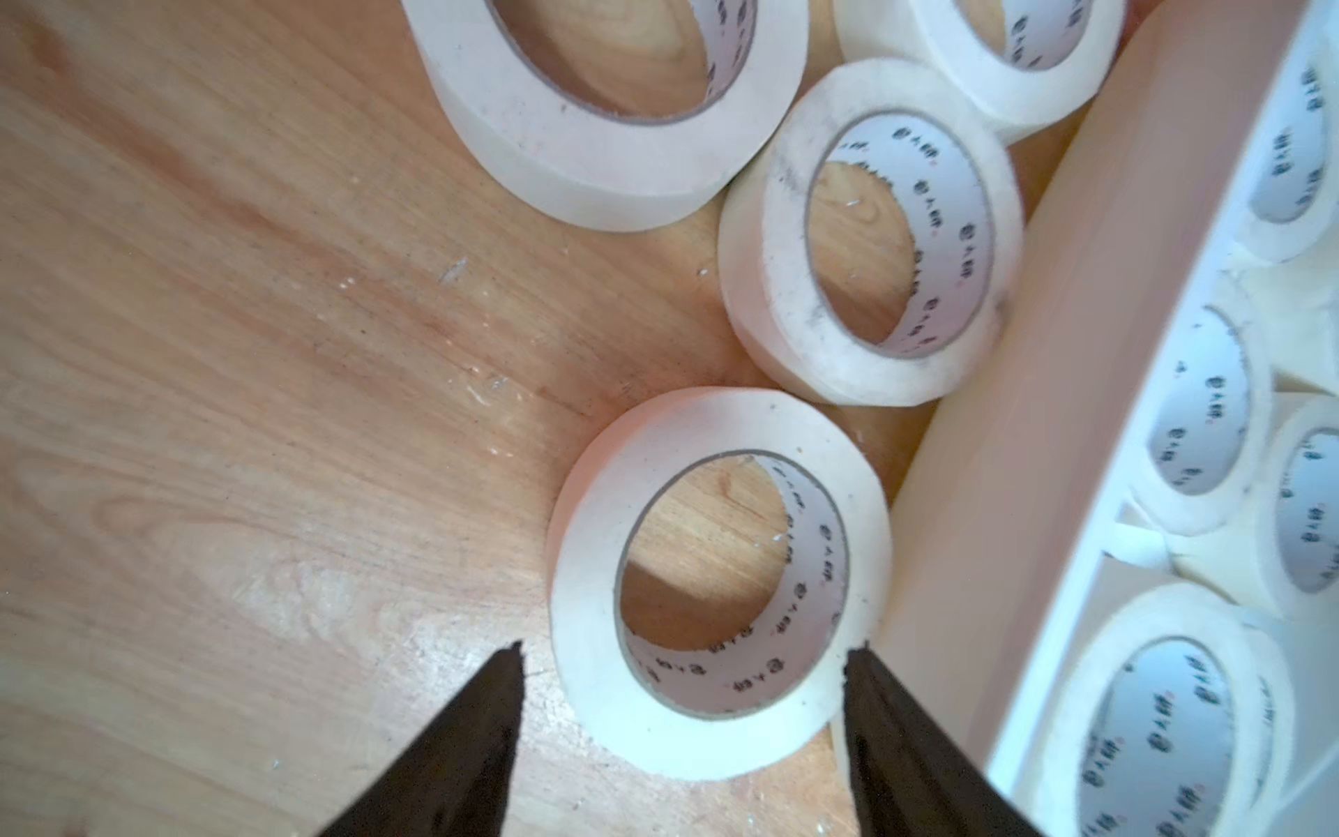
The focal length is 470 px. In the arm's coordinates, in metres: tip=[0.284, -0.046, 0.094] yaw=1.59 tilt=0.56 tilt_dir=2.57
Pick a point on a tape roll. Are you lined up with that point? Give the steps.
Tape roll: at (718, 710)
Going straight down, the gripper lands at: (626, 587)
Gap right in the picture ≈ 0.031 m
Gap up in the picture ≈ -0.043 m
Picture right, in the arm's axes = (cos(yaw), sin(yaw)) = (cos(1.59), sin(1.59)) = (-0.019, 1.000)
Picture up, in the arm's axes = (-sin(yaw), cos(yaw)) = (-1.000, -0.019)
Move = gap right × picture right + gap up × picture up = 0.031 × (-0.019, 1.000) + (-0.043) × (-1.000, -0.019) = (0.042, 0.032) m
New position = tip + move = (0.284, -0.046) + (0.042, 0.032) = (0.326, -0.014) m
Distance to move = √(0.042² + 0.032²) = 0.053 m
Lined up (within 0.02 m)? 0.053 ≥ 0.02, so no
